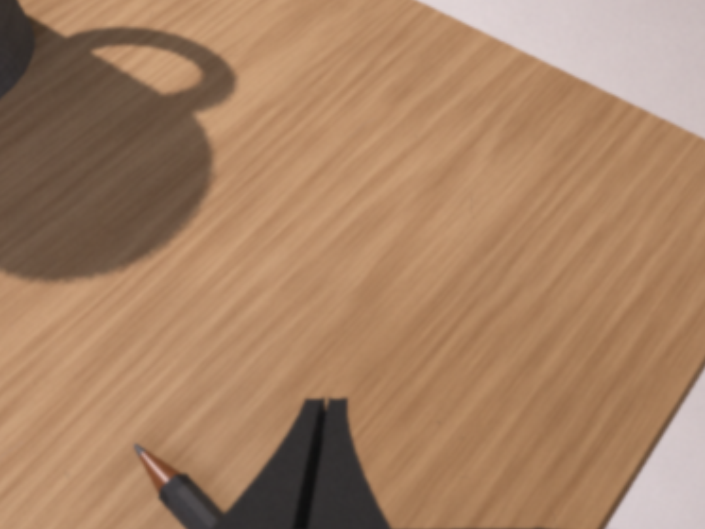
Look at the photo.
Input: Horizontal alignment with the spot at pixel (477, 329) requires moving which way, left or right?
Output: right
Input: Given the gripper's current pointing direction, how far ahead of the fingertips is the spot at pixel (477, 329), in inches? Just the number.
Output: 3.0
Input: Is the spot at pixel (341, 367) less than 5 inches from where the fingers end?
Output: Yes
